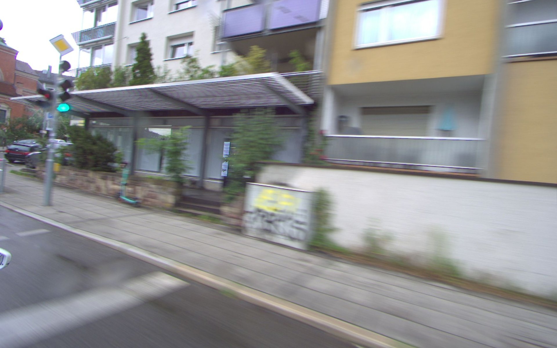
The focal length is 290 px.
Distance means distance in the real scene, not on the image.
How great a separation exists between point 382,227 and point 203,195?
19.4 ft

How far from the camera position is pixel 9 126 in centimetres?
3796

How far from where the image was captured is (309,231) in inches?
233

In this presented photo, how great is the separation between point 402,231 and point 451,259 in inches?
34.4

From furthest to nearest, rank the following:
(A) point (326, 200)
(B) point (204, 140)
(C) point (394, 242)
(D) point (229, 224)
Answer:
(B) point (204, 140)
(D) point (229, 224)
(A) point (326, 200)
(C) point (394, 242)

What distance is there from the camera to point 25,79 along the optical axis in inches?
1665

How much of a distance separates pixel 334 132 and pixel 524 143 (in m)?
5.24

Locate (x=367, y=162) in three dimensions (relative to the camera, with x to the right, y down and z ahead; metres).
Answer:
(2.73, -0.57, 8.90)

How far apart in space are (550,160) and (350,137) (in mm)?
4885

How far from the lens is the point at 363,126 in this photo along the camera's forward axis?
1035cm

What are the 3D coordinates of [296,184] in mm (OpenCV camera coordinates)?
(372, 67, 6400)

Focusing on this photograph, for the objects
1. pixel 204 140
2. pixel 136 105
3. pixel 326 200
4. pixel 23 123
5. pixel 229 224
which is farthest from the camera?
pixel 23 123

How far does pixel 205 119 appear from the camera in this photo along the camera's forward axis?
11485 mm

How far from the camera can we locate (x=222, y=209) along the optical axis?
7830mm

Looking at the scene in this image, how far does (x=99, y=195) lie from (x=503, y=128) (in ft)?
39.5

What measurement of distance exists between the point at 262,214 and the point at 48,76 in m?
79.6

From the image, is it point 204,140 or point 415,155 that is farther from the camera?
point 204,140

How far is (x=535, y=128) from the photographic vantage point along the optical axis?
273 inches

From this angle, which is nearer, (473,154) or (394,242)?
(394,242)

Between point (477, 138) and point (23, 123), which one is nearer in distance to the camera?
point (477, 138)

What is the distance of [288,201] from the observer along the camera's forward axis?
586cm

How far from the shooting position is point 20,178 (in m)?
11.5

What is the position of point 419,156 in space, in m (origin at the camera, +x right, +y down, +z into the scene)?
(4.01, -0.70, 8.21)
